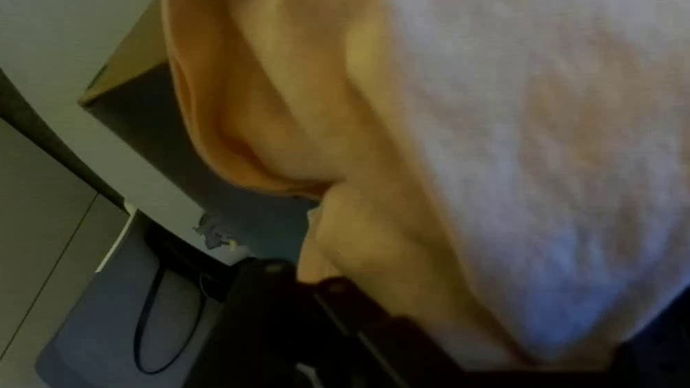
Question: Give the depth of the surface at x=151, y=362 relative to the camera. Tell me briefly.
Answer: Somewhere near 112.3cm.

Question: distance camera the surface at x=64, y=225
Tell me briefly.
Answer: Depth: 185.5cm.

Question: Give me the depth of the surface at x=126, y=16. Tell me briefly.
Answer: About 60.0cm from the camera.

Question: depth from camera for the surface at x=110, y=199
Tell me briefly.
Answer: Roughly 202.2cm from the viewpoint.

